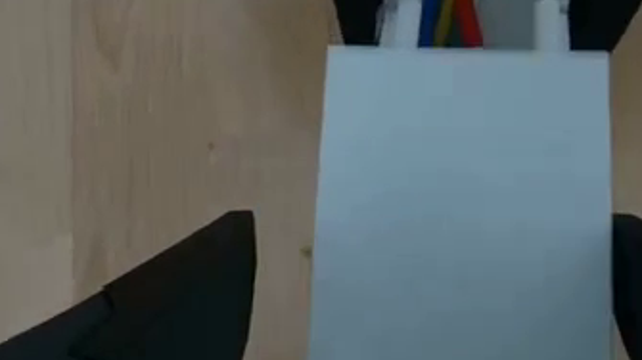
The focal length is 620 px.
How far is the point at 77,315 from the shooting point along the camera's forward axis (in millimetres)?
72

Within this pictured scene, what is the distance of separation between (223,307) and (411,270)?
29 millimetres

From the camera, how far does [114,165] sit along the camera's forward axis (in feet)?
0.576

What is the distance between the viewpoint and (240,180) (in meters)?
0.164

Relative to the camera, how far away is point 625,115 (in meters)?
0.141

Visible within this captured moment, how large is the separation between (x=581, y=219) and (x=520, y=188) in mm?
11

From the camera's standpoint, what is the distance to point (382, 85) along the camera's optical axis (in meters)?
0.102

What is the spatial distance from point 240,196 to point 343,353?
0.239ft

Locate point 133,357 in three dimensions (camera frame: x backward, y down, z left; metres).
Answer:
(-0.066, 0.018, 0.019)

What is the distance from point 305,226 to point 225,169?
28 millimetres

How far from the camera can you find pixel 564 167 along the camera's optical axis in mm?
97

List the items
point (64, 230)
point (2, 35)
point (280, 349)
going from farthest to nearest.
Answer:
1. point (2, 35)
2. point (64, 230)
3. point (280, 349)

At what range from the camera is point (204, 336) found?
0.275ft

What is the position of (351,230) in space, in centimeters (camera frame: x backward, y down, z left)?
(-10.0, 0.8, -0.5)

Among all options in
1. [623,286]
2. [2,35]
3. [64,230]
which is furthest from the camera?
[2,35]

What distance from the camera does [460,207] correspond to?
0.098 m

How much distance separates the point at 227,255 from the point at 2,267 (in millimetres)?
111

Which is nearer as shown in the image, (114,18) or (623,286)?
(623,286)

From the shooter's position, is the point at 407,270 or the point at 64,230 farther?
the point at 64,230

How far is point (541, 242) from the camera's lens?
9.6cm

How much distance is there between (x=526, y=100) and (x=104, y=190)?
0.120 meters

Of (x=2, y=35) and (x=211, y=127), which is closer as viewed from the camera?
(x=211, y=127)

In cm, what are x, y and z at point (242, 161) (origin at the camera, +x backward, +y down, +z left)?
(-16.5, -0.5, 2.0)
